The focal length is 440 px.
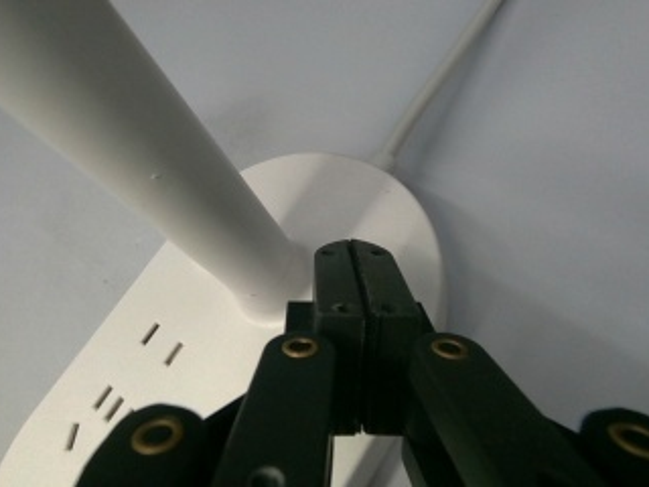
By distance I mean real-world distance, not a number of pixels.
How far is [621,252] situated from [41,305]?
24.1 centimetres

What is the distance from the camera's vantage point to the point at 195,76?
0.823 ft

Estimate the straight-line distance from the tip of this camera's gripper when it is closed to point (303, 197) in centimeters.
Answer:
4.8

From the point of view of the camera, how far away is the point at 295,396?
0.191 ft

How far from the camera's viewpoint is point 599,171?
6.28 inches

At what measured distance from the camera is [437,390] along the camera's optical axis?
62 mm

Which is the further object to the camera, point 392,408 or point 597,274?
point 597,274

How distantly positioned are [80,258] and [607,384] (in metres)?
0.221

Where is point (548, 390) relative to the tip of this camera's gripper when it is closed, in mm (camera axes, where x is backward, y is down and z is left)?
(-21, 37, -63)

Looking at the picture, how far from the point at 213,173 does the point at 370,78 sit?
0.483ft

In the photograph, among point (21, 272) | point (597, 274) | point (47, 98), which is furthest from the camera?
point (21, 272)

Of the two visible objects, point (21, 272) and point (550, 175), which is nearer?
point (550, 175)

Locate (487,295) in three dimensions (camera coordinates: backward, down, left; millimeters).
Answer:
(-151, 17, -55)

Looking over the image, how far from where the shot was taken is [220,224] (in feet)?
0.311

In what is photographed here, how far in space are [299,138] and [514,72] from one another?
3.79 inches

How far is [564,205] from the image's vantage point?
0.158 meters

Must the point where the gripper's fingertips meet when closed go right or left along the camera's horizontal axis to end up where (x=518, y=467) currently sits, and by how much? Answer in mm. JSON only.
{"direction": "right", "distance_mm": 18}

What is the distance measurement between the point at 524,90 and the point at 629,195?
0.196 ft

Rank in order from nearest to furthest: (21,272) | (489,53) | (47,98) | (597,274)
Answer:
1. (47,98)
2. (597,274)
3. (489,53)
4. (21,272)

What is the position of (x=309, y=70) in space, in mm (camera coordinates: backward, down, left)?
(-226, -89, 8)

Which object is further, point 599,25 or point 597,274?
point 599,25

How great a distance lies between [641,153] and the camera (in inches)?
6.23

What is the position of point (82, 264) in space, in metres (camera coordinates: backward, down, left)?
(-0.209, 0.010, 0.119)

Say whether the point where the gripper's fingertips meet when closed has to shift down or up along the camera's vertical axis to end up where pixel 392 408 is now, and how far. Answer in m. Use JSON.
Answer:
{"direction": "down", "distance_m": 0.022}

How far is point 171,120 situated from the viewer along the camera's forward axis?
0.074m

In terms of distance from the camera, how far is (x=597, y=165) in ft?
0.528

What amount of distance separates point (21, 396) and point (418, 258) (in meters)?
0.180
